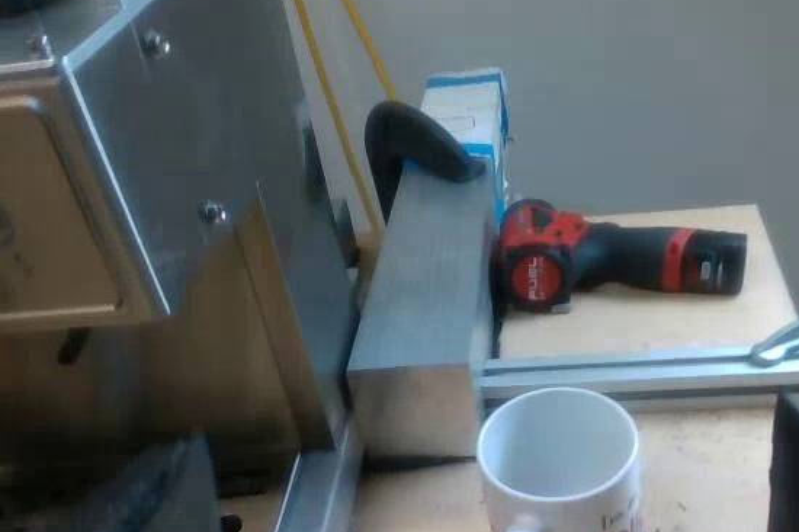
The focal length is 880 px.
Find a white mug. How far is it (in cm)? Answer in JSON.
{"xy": [560, 518], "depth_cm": 41.4}
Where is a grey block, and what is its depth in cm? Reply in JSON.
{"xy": [429, 292], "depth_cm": 60.1}
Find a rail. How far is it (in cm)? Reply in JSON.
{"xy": [668, 368], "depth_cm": 57.8}
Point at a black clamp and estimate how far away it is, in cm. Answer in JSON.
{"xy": [414, 140], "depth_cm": 77.4}
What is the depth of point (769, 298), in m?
0.67
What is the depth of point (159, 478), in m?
0.09
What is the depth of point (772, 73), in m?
1.30
